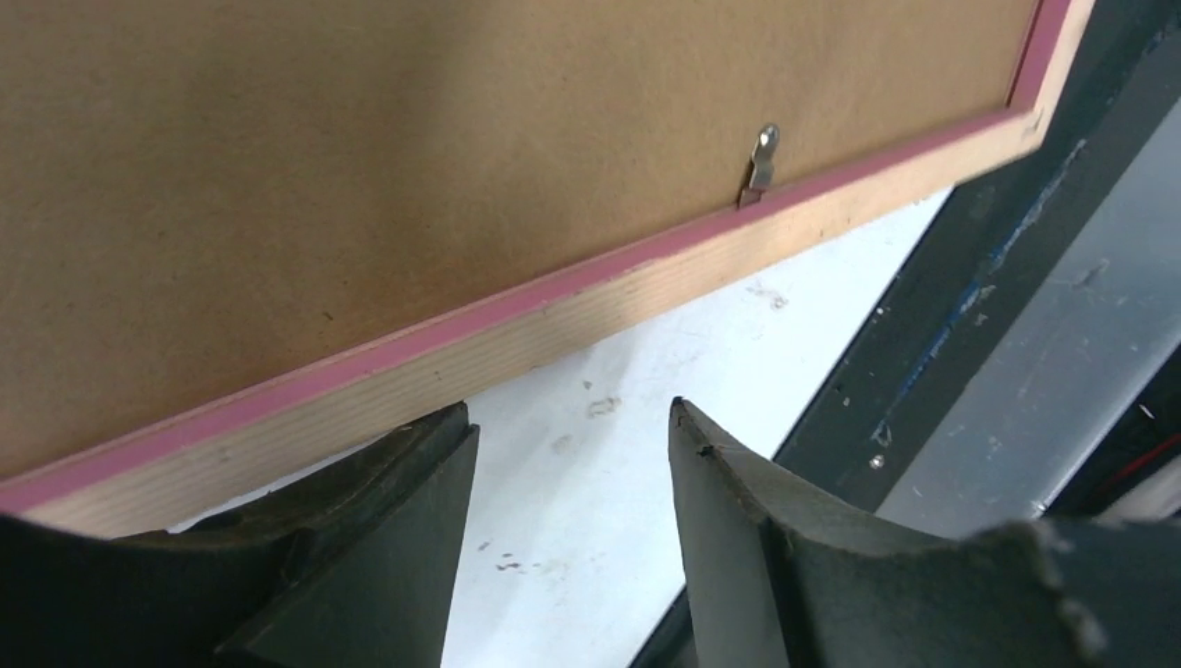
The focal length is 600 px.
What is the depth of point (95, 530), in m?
0.107
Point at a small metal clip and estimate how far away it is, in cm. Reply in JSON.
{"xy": [761, 173], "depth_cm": 16.1}
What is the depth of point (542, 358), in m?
0.146
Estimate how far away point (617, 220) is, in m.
0.144
